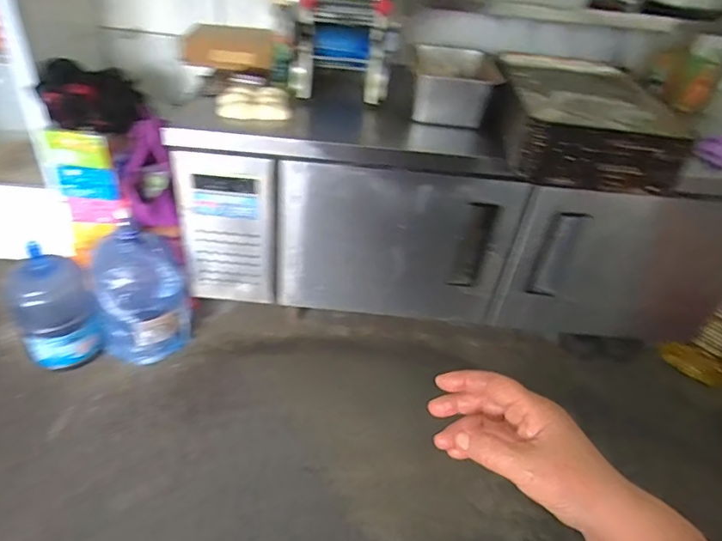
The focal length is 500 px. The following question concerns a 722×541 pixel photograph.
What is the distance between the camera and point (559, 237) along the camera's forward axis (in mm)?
1623

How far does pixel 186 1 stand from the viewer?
1.85 metres

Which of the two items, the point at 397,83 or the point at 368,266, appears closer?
the point at 397,83

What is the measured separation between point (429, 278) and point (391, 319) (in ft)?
0.81

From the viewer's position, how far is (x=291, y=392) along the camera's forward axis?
63.68 inches

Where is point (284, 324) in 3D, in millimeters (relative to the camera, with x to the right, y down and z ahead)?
(-294, 207, 1932)

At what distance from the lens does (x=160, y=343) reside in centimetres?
169.2

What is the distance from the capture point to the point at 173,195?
59.98 inches

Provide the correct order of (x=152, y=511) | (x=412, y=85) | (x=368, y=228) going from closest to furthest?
(x=152, y=511) → (x=412, y=85) → (x=368, y=228)

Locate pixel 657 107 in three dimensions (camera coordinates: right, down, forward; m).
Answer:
(0.820, -0.451, 1.454)

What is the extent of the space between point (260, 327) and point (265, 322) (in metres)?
0.03

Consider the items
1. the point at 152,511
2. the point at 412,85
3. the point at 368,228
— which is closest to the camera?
the point at 152,511

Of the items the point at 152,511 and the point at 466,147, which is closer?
the point at 152,511

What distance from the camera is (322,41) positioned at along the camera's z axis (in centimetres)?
155.3

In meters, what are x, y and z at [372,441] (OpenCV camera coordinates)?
(0.033, 0.499, 1.475)

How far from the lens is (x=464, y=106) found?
150.6 cm

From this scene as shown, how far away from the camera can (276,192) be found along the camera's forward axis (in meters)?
1.52

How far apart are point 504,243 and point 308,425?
2.704ft

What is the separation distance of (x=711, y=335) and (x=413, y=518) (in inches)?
52.50

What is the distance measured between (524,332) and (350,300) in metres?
0.66

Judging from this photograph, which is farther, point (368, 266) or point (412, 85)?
point (368, 266)

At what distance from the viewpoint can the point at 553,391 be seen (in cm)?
205.5

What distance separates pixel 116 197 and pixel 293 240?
611 mm
